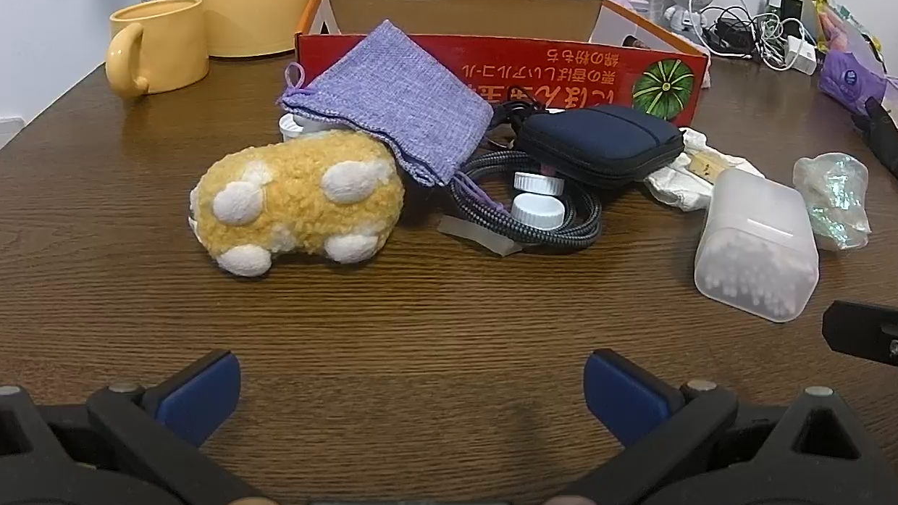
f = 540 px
If the yellow mug @ (156,49) and the yellow plush sheep @ (326,193) were lined up directly in front of the lens without changing how far each is from it, which would stay fully visible, the yellow mug @ (156,49) or the yellow plush sheep @ (326,193)? -> The yellow plush sheep
If a torch held at the camera lights two identical objects, which ends up lit more strongly, the yellow mug @ (156,49) or the yellow plush sheep @ (326,193)? -> The yellow plush sheep
Panning which way, right or left, would be sensible if you want the yellow mug @ (156,49) centred in the shot? -> Left
Would a line sliding down from the top of the photo reach the yellow plush sheep @ (326,193) before the yellow mug @ (156,49)? -> No
